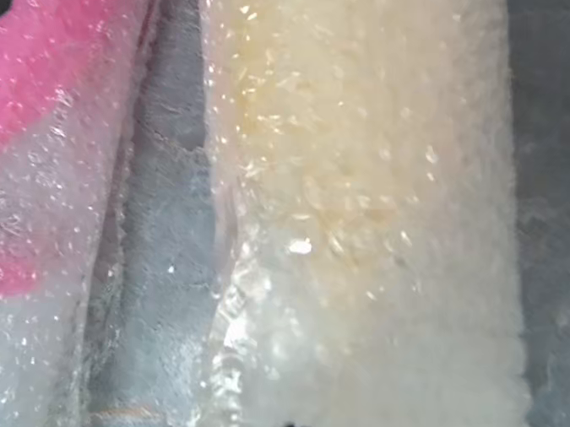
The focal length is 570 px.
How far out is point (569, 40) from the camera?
20.8 cm

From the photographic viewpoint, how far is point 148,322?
0.898 ft

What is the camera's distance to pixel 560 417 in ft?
0.686

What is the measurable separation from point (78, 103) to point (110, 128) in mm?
21

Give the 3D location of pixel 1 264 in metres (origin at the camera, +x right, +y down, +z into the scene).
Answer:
(-0.118, 0.019, 0.238)

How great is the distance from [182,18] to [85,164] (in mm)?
81

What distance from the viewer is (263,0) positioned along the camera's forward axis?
0.144 meters

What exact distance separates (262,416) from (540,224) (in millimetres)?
140

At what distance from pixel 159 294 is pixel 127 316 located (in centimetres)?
2.0

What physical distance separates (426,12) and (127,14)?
6.18 inches

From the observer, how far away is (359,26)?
14.5cm

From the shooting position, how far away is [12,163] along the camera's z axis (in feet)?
0.775

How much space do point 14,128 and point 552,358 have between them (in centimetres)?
22.4

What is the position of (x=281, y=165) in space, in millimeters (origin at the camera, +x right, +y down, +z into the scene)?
(-1, -11, 137)

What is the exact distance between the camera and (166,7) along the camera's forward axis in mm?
275

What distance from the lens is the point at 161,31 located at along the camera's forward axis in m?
0.276

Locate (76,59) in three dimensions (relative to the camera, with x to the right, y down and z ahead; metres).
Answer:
(-0.092, -0.064, 0.242)

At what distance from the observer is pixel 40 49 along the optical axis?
0.229 meters
